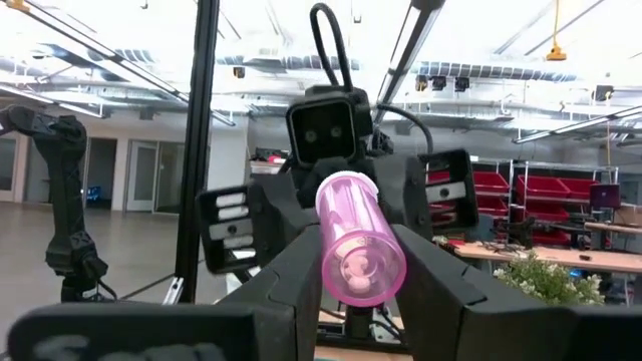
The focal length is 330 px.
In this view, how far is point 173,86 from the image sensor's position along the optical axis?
4.534m

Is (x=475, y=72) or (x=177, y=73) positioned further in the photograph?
(x=177, y=73)

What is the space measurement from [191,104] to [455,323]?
68.9 cm

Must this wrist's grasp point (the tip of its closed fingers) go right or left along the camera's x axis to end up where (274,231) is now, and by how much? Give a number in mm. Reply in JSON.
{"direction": "left", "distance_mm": 39}

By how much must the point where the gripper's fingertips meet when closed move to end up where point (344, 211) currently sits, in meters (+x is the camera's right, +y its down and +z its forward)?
(-0.004, -0.009, -0.008)

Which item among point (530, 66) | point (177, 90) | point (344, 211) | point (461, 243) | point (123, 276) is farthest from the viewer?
point (177, 90)

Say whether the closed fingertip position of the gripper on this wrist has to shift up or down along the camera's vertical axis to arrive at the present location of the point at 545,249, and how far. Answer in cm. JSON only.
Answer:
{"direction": "down", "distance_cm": 52.0}

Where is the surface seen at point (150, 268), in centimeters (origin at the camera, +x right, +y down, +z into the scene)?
(-187.2, 94.1, 352.1)

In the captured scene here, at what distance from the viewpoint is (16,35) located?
370.3 centimetres

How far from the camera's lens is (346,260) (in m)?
0.086

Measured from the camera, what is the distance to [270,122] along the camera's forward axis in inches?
206.31

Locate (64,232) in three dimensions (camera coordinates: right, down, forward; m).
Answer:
(-0.525, 0.102, 0.654)

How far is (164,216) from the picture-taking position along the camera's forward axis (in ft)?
17.754

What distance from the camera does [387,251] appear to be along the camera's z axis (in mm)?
86

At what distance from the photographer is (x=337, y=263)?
8.6cm

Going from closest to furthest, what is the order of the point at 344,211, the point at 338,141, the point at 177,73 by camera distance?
1. the point at 344,211
2. the point at 338,141
3. the point at 177,73

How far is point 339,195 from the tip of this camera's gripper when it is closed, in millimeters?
16

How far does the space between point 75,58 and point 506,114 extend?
19.079 feet

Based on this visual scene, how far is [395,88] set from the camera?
349.5 cm

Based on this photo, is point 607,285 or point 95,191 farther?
point 95,191

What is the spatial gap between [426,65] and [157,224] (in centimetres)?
458.8

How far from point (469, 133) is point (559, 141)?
1259mm

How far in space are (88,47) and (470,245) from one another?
14.795ft

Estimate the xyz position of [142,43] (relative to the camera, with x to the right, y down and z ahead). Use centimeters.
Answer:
(-208.5, -160.7, 373.9)

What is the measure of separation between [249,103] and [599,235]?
4.691 metres

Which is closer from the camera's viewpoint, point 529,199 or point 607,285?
point 607,285

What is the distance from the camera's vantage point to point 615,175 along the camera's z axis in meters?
4.165
